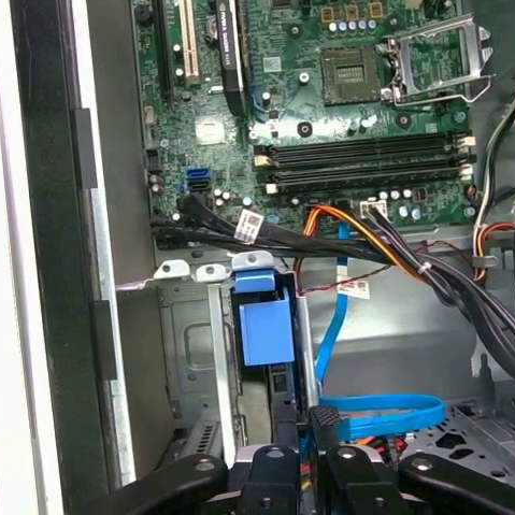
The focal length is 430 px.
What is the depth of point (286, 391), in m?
0.18
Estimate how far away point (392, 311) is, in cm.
34.0
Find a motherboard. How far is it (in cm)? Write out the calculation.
Location: (274, 116)
Opposite edges: (142, 114), (468, 114)
Apparent size = 468 - 142 = 326 px
Real size ≈ 24.5 cm
Distance from the camera = focal length × real size / apparent size = 430 × 24.5 / 326 = 32.3 cm
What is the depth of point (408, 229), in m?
0.33
